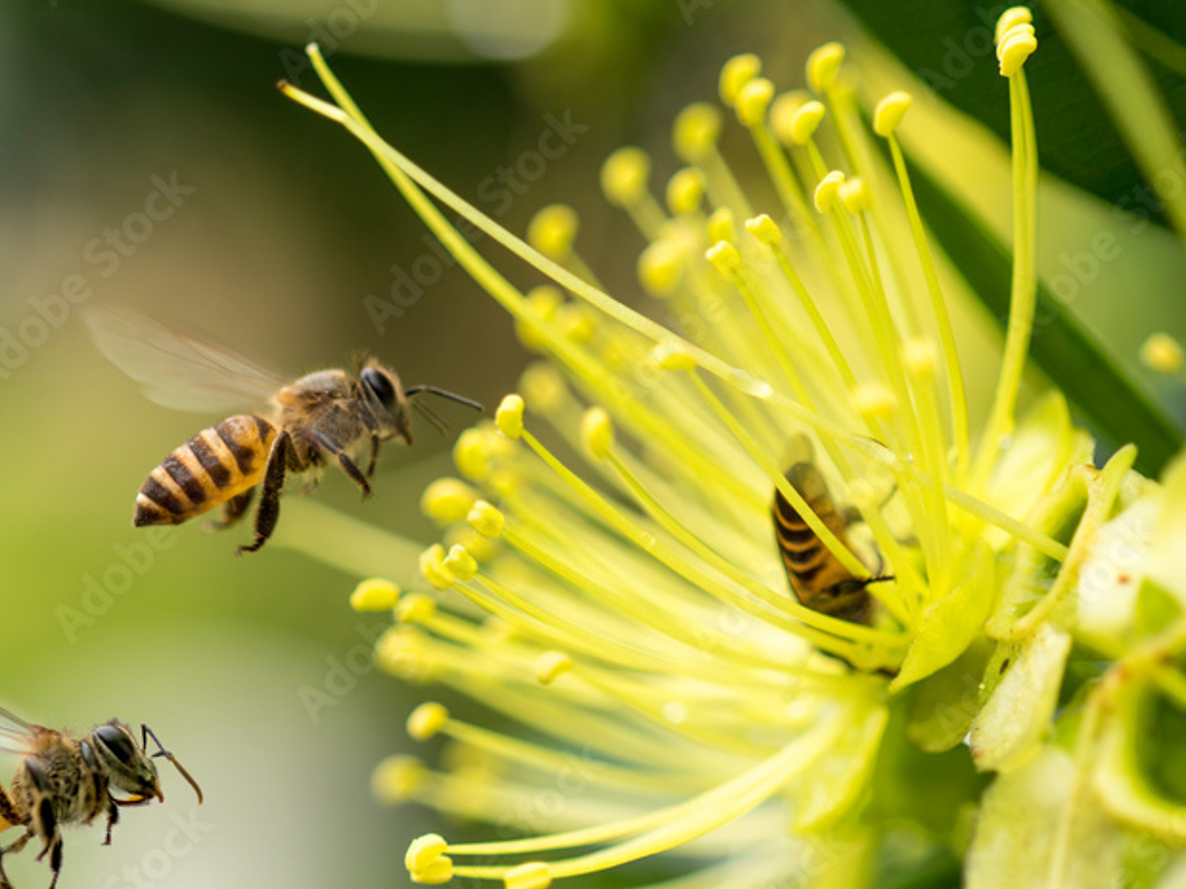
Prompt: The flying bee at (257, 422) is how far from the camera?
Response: approx. 8.8 centimetres

